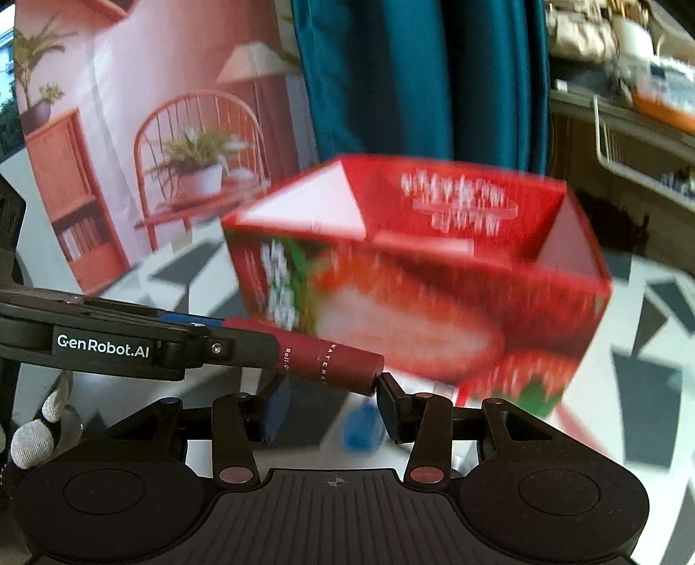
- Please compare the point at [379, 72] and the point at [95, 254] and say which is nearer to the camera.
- the point at [379, 72]
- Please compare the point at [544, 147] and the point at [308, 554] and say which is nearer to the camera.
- the point at [308, 554]
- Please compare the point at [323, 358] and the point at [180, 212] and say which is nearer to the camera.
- the point at [323, 358]
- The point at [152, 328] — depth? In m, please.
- 0.10 m
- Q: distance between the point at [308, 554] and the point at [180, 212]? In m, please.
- 1.05 m
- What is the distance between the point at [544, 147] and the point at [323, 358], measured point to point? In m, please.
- 0.57 m
